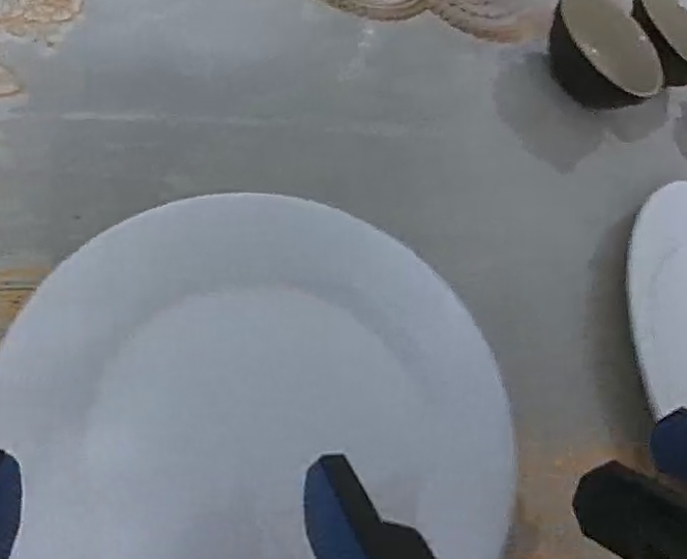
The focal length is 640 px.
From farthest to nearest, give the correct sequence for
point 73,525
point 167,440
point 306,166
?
point 306,166, point 167,440, point 73,525

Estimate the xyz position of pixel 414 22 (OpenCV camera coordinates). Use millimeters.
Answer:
(36, -110, 262)

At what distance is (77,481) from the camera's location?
0.14 metres

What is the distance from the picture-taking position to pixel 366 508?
99 mm

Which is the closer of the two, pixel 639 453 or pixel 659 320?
pixel 639 453

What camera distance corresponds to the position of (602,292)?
0.790ft

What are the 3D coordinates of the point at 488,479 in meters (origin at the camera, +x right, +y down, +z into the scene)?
(0.045, 0.057, 0.177)

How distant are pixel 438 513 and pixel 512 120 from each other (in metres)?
0.16

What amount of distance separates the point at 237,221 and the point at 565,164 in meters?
0.15

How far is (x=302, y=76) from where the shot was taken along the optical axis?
0.23 m

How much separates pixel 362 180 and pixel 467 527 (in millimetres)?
118

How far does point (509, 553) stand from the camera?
189mm

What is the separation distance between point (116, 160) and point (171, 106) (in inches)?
1.16

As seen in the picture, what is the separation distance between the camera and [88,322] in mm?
157

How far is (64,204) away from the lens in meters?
0.18

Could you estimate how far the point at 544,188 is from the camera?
249 mm

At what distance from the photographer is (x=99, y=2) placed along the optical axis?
8.37 inches

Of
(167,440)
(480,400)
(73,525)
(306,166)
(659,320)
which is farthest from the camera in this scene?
(659,320)

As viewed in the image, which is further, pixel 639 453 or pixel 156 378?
pixel 639 453

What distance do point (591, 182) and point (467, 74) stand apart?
7.0cm

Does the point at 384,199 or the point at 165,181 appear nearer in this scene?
the point at 165,181

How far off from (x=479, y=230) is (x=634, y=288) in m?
0.07

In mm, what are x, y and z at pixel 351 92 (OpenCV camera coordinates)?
(5, -70, 233)
